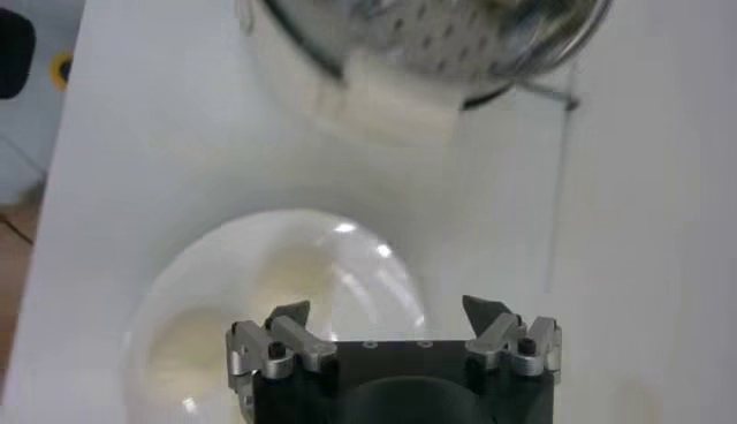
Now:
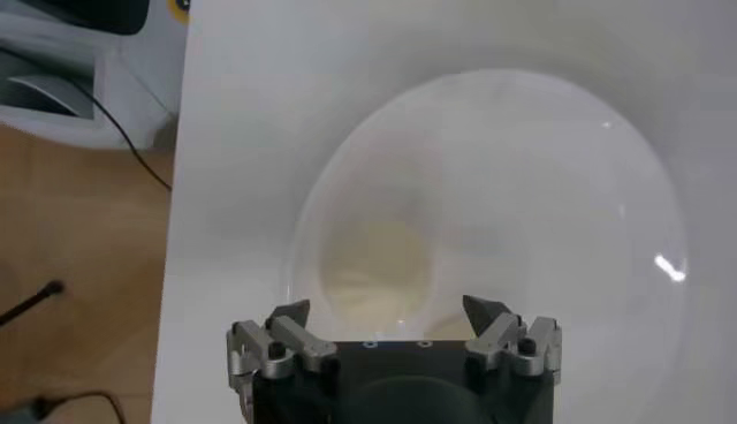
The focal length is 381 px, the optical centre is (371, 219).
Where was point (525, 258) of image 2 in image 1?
[320, 336]
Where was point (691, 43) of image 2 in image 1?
[436, 185]
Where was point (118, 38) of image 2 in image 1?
out of view
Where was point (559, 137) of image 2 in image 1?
[340, 251]
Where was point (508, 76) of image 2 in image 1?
[298, 213]
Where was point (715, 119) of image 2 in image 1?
[454, 235]
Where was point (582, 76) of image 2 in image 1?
[362, 206]
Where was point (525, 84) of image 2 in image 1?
[312, 218]
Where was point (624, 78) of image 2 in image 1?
[392, 208]
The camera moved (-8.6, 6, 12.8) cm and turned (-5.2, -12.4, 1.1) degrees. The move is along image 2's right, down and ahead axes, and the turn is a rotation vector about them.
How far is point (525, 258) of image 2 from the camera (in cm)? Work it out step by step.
Same point in image 1: (320, 336)
Lens distortion: small
Without the rotation = (320, 336) rotated by (5.2, 12.4, -1.1) degrees = (405, 299)
Parallax in x = 405 - 525 = -120 px
Pixels from centre = 405 - 371 = 34 px
Depth = (focal length · move right - pixels from centre · move ahead) / parallax = (381 · (-8.6) - 34 · 12.8) / (-120) = (-3276.6 - 435.2) / (-120) = -3711.8 / (-120) = 30.9 cm
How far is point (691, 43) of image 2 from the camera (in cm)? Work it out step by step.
Same point in image 1: (436, 185)
Lens distortion: small
Without the rotation = (436, 185) rotated by (5.2, 12.4, -1.1) degrees = (526, 144)
Parallax in x = 526 - 691 = -165 px
Pixels from centre = 526 - 371 = 155 px
Depth = (focal length · move right - pixels from centre · move ahead) / parallax = (381 · (-8.6) - 155 · 12.8) / (-165) = (-3276.6 - 1984) / (-165) = -5260.6 / (-165) = 31.9 cm
